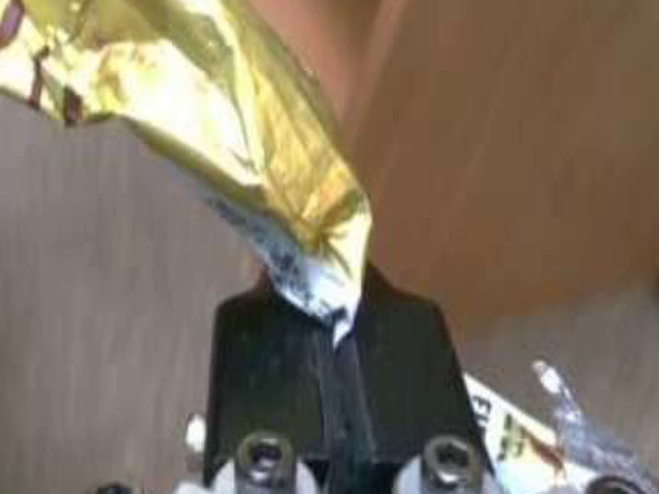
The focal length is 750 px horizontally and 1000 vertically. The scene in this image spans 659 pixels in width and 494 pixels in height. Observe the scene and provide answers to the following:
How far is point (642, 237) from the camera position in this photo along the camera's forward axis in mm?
499

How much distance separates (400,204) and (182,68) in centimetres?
23.9

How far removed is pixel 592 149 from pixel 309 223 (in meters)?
0.302

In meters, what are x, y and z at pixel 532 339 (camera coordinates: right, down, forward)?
(0.124, 0.044, 0.482)

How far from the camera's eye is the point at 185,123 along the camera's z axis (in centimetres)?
12.4

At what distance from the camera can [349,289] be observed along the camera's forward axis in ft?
0.450

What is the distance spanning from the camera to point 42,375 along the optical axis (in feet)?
1.155

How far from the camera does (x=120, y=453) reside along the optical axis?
1.135ft

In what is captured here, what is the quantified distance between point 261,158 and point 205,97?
0.012 metres

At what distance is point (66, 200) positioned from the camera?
1.346 ft

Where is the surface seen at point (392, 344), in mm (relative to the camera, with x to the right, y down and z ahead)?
(10, 12, 127)

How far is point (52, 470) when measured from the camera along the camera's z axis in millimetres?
330

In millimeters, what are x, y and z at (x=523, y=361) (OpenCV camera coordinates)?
(116, 52, 471)

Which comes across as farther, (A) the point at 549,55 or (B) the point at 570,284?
(B) the point at 570,284

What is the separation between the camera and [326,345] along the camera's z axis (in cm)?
13.0

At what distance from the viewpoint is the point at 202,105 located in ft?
0.410

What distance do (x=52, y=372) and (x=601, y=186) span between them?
30.1 cm

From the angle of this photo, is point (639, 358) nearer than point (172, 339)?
No

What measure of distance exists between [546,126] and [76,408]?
0.803ft

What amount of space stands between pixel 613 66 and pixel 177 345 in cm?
23.4
